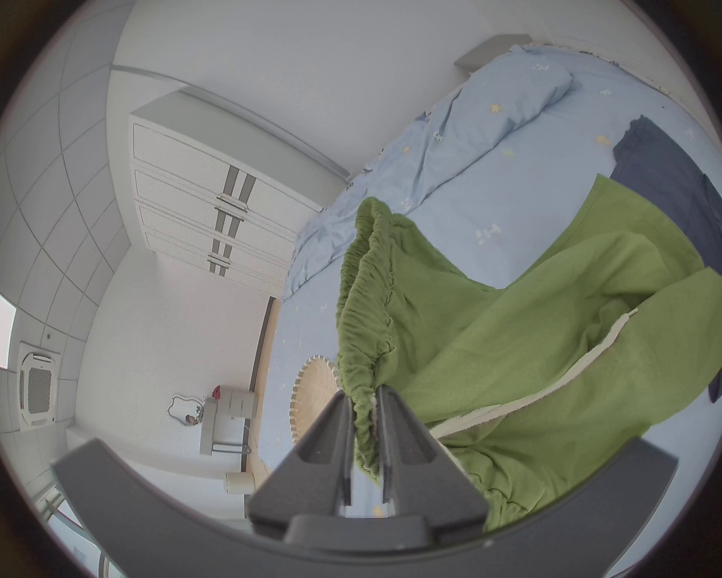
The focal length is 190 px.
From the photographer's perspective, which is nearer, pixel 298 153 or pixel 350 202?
pixel 350 202

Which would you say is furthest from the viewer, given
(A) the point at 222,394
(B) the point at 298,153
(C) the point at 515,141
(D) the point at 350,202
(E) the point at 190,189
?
(A) the point at 222,394

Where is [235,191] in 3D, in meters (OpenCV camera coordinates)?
(-0.817, -0.639, 1.060)

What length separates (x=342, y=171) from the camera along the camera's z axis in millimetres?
1443

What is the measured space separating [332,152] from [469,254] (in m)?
1.450

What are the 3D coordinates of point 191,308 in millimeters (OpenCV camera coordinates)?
(-2200, 245, 2042)

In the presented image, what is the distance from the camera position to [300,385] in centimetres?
55.5

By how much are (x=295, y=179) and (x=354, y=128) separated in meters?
0.576

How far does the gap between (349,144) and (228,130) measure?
862mm

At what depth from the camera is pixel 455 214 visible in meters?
0.403

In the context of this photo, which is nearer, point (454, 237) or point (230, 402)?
point (454, 237)

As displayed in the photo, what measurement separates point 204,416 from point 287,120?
346.6 centimetres

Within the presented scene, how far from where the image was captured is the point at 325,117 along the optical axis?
107.8 cm

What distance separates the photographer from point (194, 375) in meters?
2.071

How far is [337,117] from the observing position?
3.544 feet

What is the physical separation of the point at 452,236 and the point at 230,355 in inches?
120.47

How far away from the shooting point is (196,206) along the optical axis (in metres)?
1.118

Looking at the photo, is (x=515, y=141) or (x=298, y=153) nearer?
(x=515, y=141)

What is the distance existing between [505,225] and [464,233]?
0.088 metres

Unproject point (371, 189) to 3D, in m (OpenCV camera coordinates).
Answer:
(0.042, -0.365, 0.664)

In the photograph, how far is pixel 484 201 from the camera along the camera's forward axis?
13.78 inches

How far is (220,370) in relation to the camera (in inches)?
90.34

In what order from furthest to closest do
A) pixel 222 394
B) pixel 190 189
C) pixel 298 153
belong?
pixel 222 394 → pixel 298 153 → pixel 190 189
